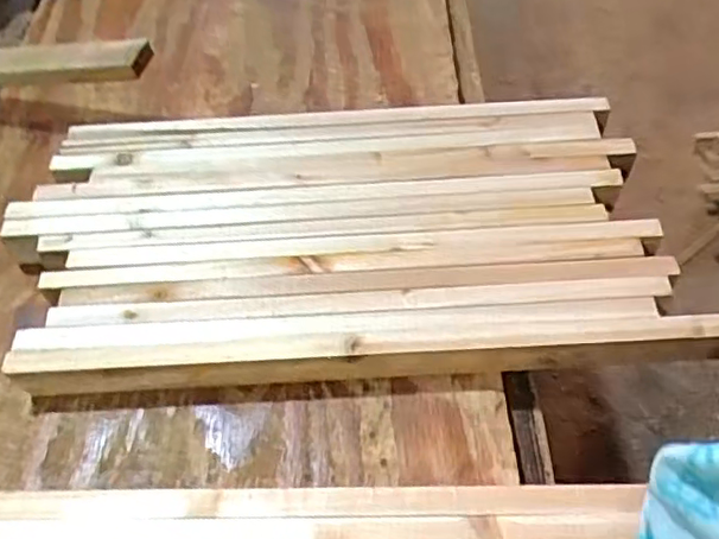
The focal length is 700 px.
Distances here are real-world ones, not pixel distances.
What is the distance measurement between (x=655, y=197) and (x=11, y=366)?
4.498 feet

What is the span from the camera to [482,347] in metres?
0.52

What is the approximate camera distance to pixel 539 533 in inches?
17.10

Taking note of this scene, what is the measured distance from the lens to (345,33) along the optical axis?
0.81 m

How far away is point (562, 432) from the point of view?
1.23m

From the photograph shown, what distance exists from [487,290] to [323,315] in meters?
0.13

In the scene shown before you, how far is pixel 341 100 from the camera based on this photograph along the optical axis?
2.503ft

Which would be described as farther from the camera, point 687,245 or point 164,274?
point 687,245

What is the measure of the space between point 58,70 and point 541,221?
1.619ft

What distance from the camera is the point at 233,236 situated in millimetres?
589

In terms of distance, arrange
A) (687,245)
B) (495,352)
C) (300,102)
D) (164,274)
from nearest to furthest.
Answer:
(495,352) < (164,274) < (300,102) < (687,245)

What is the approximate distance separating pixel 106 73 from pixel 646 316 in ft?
1.78

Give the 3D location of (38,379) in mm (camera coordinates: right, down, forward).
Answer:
(-244, 83, 532)

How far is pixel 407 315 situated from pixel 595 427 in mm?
824

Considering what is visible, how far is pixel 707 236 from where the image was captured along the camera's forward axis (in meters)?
1.38

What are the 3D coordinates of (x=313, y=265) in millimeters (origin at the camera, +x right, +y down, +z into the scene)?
(-37, -3, 566)

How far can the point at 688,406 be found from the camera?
3.978 feet

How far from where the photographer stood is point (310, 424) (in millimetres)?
525

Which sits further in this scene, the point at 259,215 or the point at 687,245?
the point at 687,245

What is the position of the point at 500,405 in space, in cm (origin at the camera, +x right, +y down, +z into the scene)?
(10.6, 10.3, 53.1)

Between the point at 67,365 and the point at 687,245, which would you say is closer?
the point at 67,365

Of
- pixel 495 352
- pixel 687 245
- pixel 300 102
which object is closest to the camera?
pixel 495 352

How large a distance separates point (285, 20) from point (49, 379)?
511 mm
